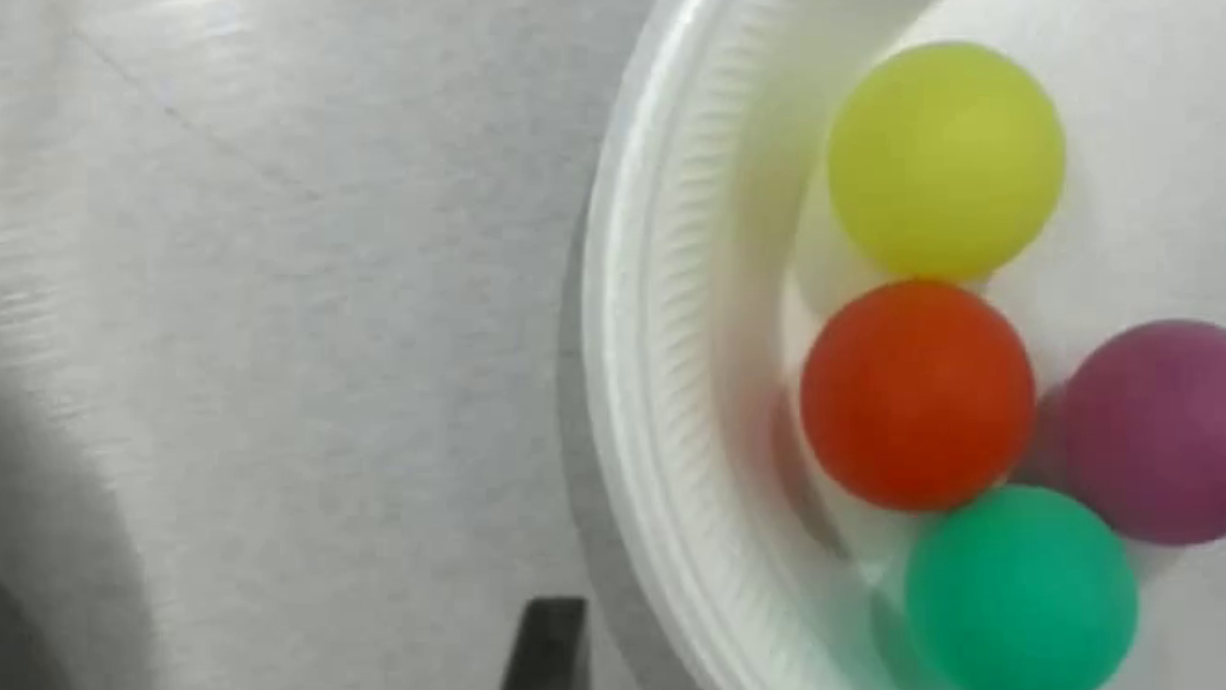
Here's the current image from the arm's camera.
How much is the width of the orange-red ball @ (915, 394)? ~3.8 cm
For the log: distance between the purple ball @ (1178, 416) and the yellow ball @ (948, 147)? ~5.7 cm
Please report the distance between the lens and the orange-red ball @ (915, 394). ~21.4 cm
